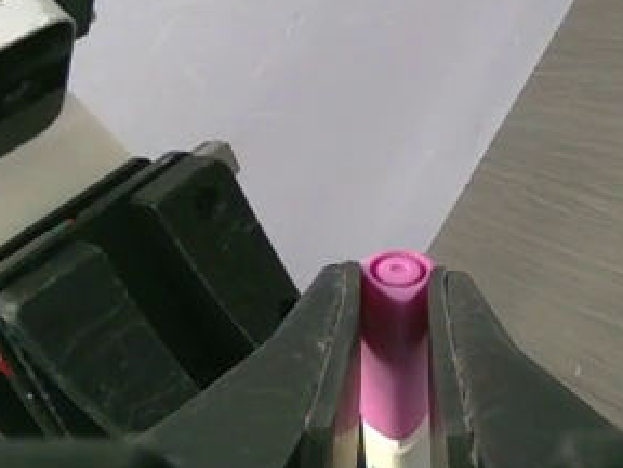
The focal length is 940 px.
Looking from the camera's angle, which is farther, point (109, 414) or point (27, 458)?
point (109, 414)

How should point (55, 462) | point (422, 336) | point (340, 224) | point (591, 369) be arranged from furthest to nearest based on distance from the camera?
point (340, 224), point (591, 369), point (422, 336), point (55, 462)

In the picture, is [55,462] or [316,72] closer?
[55,462]

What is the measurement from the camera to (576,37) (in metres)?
0.70

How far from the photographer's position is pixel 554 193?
0.63 meters

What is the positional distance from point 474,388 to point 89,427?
124 mm

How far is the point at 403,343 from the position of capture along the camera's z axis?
5.68 inches

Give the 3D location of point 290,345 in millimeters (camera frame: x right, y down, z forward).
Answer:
(-2, 13, 110)

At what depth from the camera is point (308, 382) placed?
98 millimetres

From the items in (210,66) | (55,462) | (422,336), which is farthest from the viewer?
(210,66)

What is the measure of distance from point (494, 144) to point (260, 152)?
7.23 inches

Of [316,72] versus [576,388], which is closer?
[576,388]

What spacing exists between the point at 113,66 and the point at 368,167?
0.21 m

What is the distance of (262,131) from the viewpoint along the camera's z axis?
0.72 metres

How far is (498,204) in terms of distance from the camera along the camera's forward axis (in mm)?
682

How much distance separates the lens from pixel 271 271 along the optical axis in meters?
0.21

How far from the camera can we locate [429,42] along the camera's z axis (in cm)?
75.6

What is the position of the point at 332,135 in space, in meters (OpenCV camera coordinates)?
(0.018, -0.079, 0.745)

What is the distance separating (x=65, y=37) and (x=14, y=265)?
47mm

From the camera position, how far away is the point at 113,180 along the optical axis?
21.8 centimetres

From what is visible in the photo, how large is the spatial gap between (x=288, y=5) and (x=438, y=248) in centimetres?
21.8

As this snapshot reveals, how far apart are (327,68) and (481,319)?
63.2 cm

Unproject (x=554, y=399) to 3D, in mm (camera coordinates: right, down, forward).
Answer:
(24, 16, 90)
